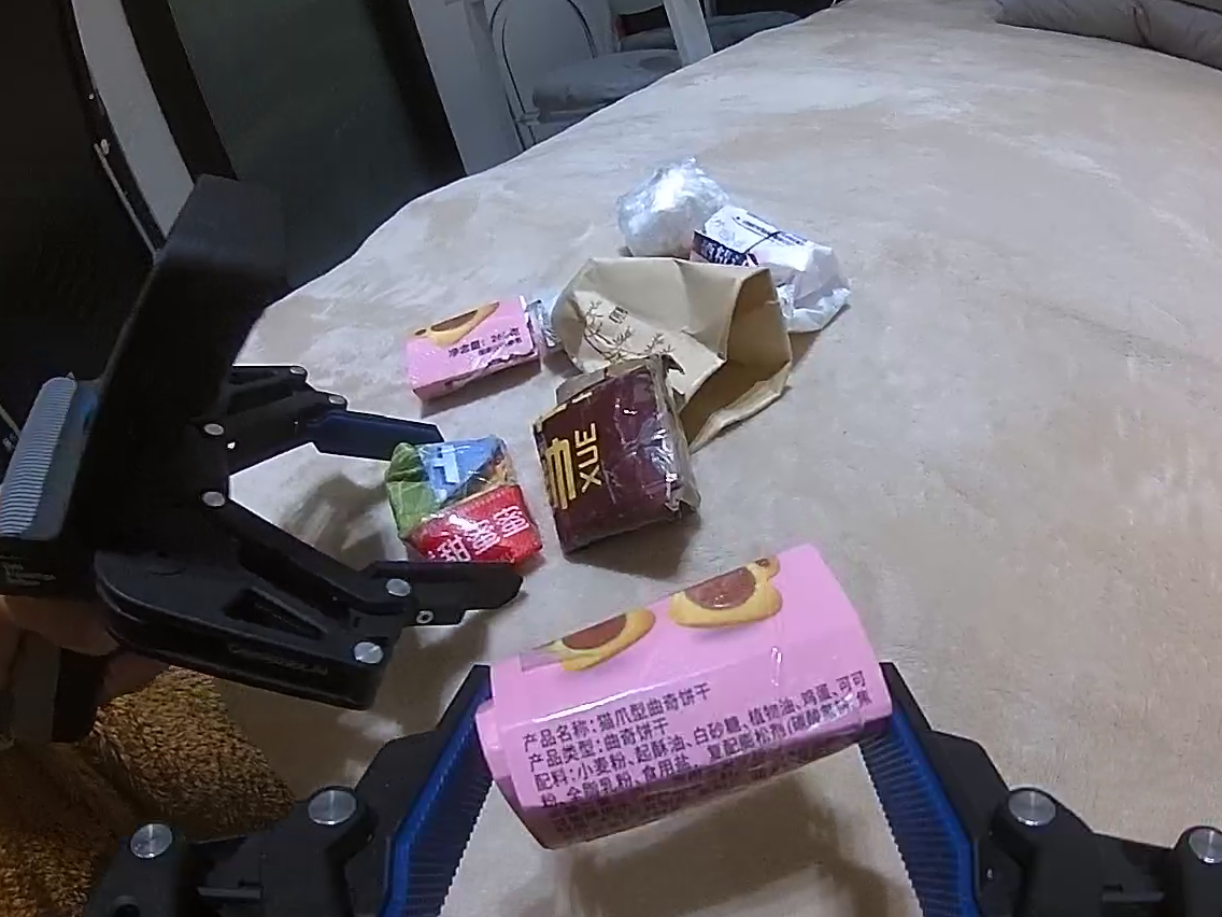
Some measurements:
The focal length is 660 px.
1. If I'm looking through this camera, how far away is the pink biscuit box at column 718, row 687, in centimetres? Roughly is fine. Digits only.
10
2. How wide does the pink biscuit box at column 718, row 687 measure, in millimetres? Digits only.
33
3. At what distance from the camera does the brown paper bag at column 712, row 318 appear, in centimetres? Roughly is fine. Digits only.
24
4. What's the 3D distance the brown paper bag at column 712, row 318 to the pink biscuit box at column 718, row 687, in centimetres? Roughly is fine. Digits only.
17
